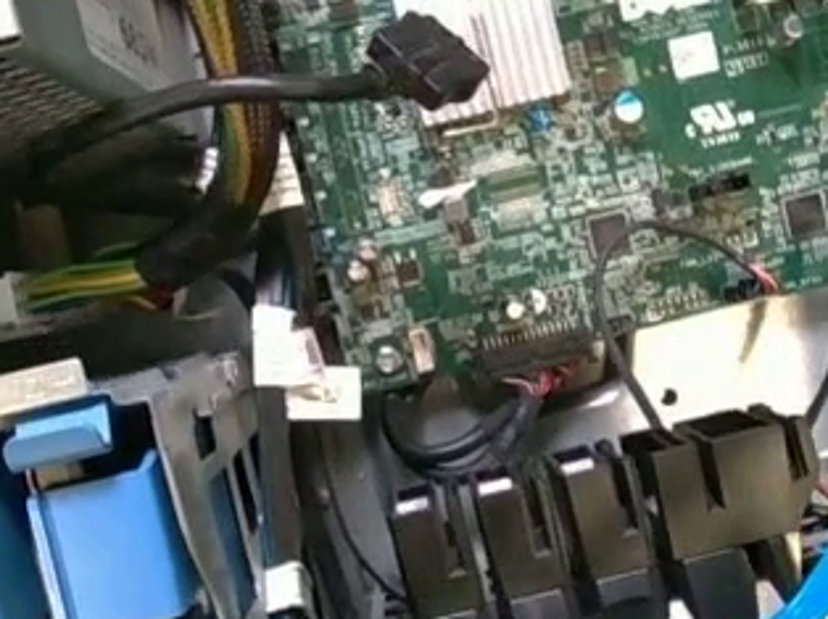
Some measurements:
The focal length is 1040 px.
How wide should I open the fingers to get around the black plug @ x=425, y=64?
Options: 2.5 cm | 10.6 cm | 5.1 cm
2.5 cm
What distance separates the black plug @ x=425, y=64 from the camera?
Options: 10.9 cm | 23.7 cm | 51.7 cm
23.7 cm
